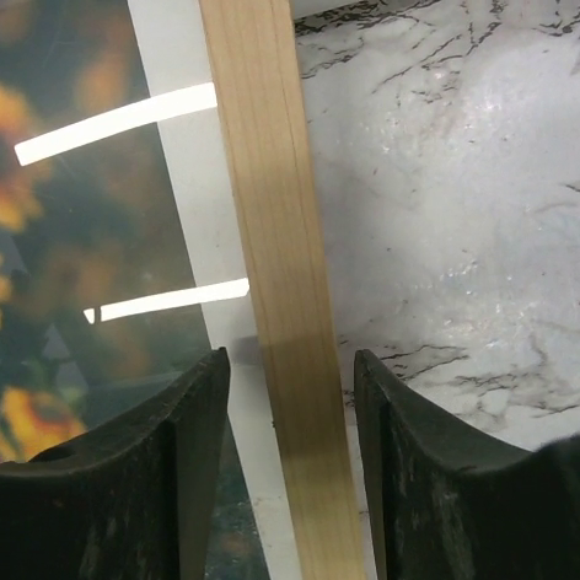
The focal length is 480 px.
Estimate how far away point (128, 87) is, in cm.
13.7
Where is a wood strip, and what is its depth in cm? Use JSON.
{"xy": [248, 31], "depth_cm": 12.2}
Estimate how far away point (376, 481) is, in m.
0.104
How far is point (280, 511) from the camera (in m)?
0.179
